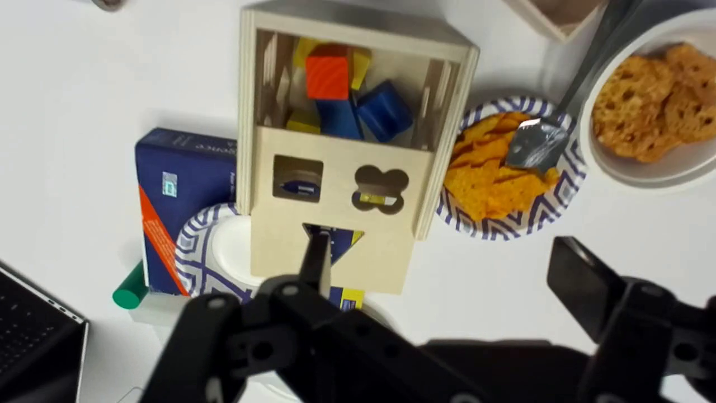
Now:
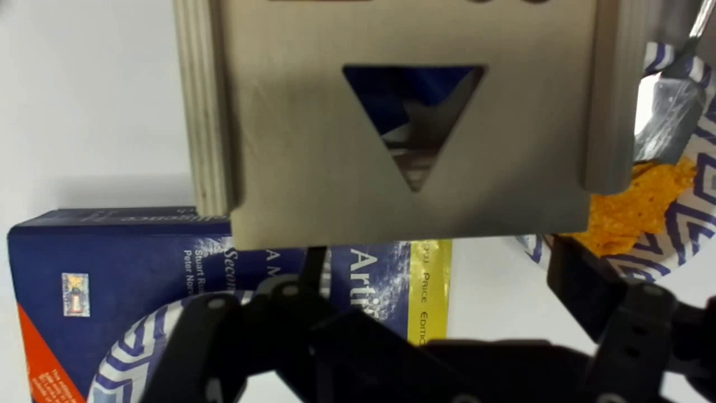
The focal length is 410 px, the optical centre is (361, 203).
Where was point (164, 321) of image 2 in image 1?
[218, 212]
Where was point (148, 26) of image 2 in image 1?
[219, 25]
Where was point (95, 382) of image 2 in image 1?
[181, 233]
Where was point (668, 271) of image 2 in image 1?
[518, 236]
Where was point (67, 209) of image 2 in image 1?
[162, 128]
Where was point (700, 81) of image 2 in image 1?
[567, 129]
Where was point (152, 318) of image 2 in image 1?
[212, 209]
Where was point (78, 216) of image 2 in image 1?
[170, 138]
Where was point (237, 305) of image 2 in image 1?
on the gripper
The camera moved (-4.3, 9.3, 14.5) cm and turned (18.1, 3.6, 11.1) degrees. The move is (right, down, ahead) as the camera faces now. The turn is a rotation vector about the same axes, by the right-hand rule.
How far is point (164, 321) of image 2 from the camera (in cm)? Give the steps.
Match in image 1: (218, 212)
Lens distortion: small
Without the rotation = (218, 212) rotated by (-18.1, -3.6, -11.1) degrees = (195, 382)
Shift in y = 382 − 321 = 61 px
Pixels from centre = 382 − 203 = 179 px
Depth = (focal length × move down − pixels from centre × move ahead) ÷ shift = (410 × 9.3 − 179 × 14.5) ÷ 61 = (3813 − 2595.5) ÷ 61 = 1217.5 ÷ 61 = 20.0 cm
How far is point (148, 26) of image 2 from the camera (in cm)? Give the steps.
Match in image 1: (219, 25)
Lens distortion: small
Without the rotation = (219, 25) rotated by (-18.1, -3.6, -11.1) degrees = (182, 192)
Shift in y = 192 − 26 = 166 px
Pixels from centre = 192 − 203 = -11 px
Depth = (focal length × move down − pixels from centre × move ahead) ÷ shift = (410 × 9.3 − (-11) × 14.5) ÷ 166 = (3813 − (-159.5)) ÷ 166 = 3972.5 ÷ 166 = 23.9 cm
